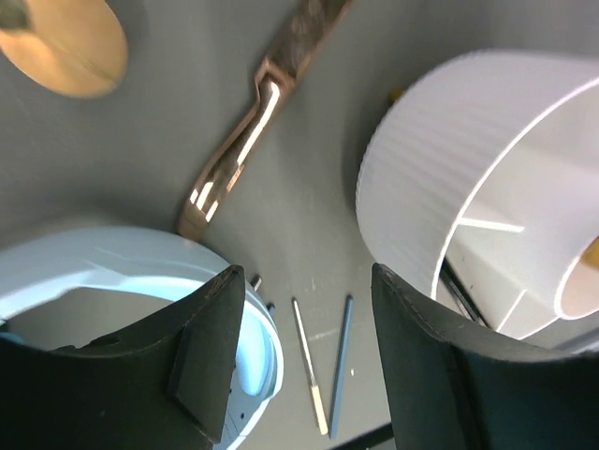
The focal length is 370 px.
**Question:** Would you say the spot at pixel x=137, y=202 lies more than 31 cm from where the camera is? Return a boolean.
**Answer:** False

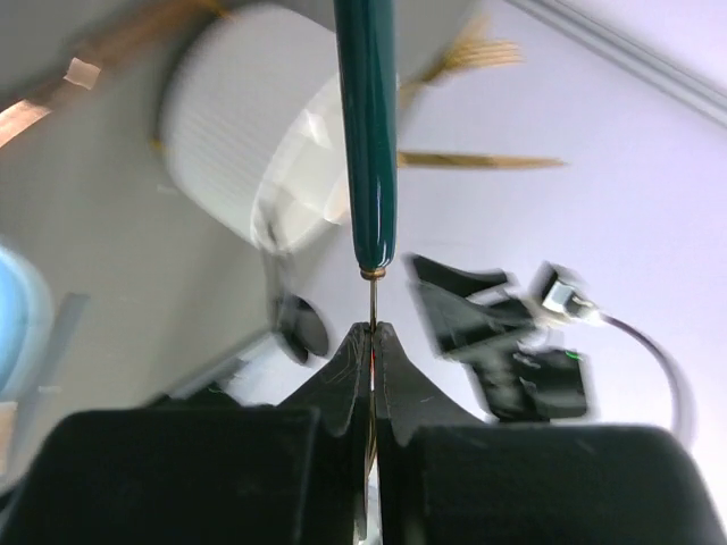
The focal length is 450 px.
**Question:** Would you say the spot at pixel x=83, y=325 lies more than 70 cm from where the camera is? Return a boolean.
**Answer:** False

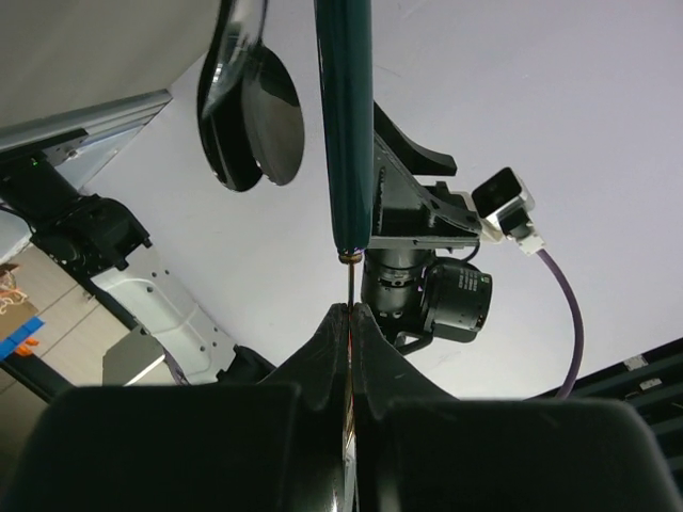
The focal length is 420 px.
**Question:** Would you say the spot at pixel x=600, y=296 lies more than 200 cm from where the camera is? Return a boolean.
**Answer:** False

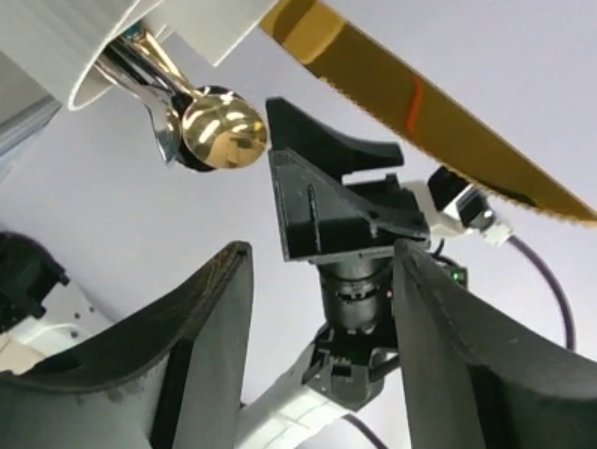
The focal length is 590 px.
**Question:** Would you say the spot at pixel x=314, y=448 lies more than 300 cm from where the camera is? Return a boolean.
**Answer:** False

